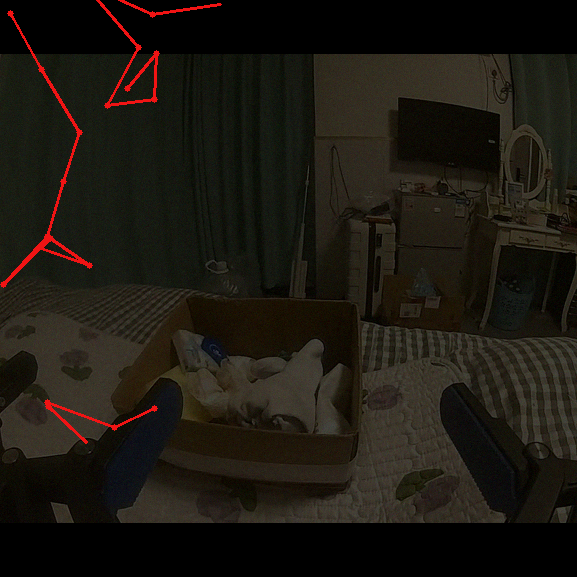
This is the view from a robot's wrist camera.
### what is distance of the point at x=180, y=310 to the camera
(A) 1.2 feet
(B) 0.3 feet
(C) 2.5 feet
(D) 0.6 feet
(A)

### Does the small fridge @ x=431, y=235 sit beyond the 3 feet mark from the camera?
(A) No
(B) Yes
(B)

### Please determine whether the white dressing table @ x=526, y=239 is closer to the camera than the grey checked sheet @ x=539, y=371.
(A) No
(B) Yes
(A)

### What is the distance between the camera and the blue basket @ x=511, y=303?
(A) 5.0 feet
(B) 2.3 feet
(A)

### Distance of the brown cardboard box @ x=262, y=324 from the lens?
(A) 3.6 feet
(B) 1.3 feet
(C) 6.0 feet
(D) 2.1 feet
(B)

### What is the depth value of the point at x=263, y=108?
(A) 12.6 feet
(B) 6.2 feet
(B)

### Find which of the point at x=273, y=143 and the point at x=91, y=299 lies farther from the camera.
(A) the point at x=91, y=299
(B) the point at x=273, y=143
(B)

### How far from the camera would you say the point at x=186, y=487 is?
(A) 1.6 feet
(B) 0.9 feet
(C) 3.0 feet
(B)

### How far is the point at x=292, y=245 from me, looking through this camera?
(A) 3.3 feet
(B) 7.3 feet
(B)

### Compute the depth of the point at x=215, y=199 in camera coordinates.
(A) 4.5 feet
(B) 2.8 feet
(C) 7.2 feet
(C)

